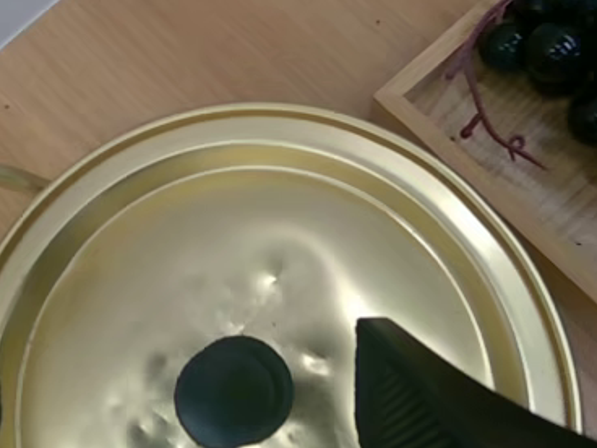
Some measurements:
lens-to-pixel x=323, y=434 distance	166 millimeters
camera range to pixel x=531, y=346	171 millimeters
pixel x=531, y=346 to pixel x=164, y=249 straight line	103 millimeters
pixel x=31, y=304 z-depth	182 millimeters
closest to lens, pixel x=164, y=249 or pixel x=253, y=393	pixel x=253, y=393
pixel x=39, y=362 camera distance	181 millimeters
pixel x=128, y=176 distance from viewpoint	188 millimeters
